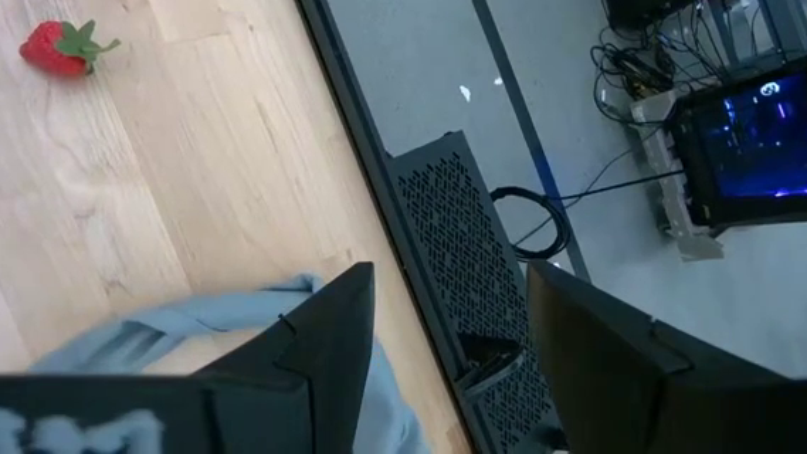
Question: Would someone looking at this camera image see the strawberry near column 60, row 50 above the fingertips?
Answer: Yes

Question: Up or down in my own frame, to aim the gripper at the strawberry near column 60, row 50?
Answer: Up

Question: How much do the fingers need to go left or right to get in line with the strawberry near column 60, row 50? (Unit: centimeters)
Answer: 22.3 cm left

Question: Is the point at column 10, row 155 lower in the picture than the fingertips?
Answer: No

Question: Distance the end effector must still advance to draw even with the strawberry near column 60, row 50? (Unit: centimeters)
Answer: About 19.9 cm

